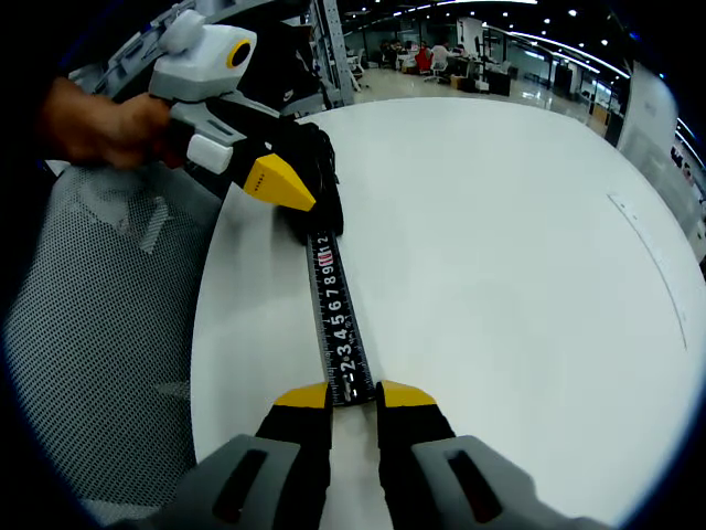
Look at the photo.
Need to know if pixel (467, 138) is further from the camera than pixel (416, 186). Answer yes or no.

yes

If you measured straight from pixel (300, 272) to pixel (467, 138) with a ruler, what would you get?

roughly 314 millimeters

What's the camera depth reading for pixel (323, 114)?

roughly 425 millimeters

